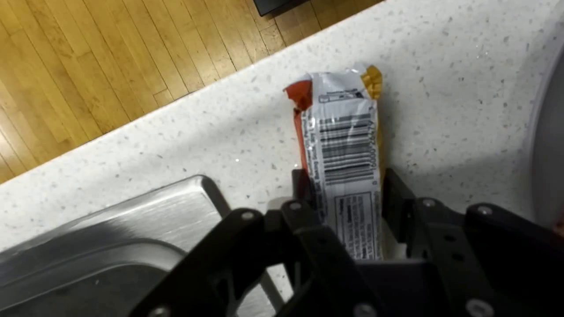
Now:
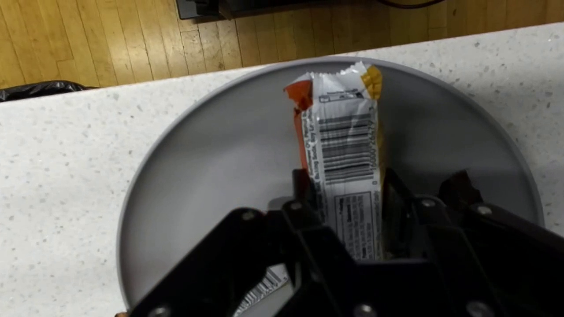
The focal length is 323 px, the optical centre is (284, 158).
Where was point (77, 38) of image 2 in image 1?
[167, 68]
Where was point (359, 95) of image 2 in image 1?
moved
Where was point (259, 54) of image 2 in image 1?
hidden
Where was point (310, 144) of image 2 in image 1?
moved
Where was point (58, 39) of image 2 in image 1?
[151, 73]
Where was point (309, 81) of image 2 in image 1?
moved
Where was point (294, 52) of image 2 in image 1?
hidden
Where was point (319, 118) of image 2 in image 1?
moved
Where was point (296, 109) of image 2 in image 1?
moved
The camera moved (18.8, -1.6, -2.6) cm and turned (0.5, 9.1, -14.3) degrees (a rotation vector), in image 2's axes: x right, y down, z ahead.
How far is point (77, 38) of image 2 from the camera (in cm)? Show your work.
In image 1: (167, 68)
Lens distortion: small
With the camera's turn undone = (167, 68) rotated by (-0.5, -9.1, 14.3) degrees = (134, 31)
Shift in x = 134 − 77 = 57 px
Pixels from centre = 134 − 284 = -150 px
Depth = (focal length × move right − pixels from centre × move ahead) / shift = (323 × 18.8 − (-150) × (-2.6)) / 57 = (6072.4 − 390) / 57 = 5682.4 / 57 = 99.7 cm
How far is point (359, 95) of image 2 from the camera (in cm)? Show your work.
In image 1: it moved, so can't triangulate
Depth ≈ 14.4 cm
